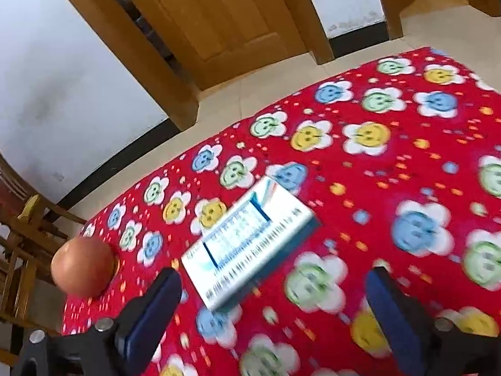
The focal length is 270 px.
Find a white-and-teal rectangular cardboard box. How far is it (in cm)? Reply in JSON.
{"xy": [248, 242], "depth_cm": 16.5}
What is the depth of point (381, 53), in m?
1.149
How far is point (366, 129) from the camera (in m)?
0.202
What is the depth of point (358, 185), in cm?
17.7
